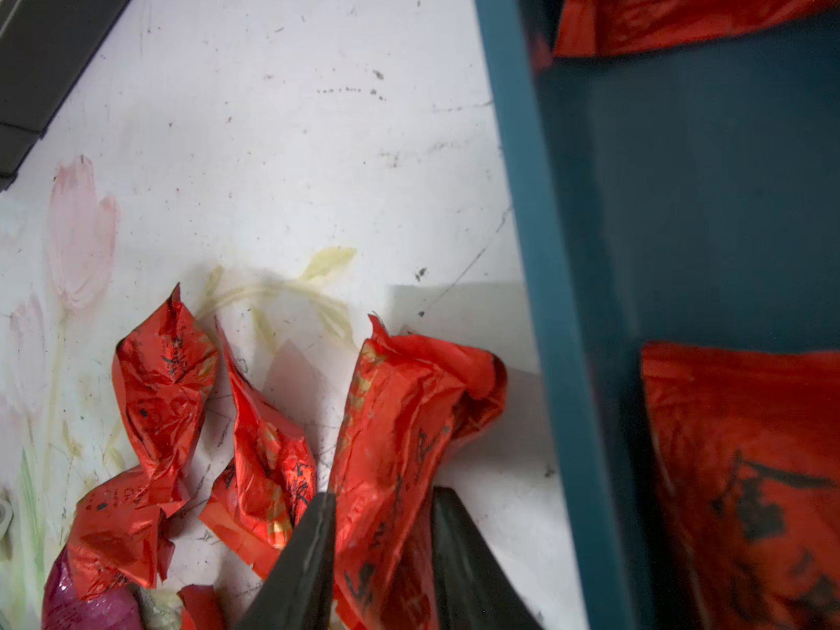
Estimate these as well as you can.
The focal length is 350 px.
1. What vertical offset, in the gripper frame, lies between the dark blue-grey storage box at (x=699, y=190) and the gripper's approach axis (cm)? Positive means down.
-7.3
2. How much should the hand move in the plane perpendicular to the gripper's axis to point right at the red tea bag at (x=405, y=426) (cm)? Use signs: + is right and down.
[0.6, -1.8]
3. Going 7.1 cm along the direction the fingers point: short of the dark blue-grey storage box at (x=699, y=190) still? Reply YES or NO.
NO.
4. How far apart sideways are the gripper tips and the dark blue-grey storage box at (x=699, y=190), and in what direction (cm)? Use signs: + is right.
8.1
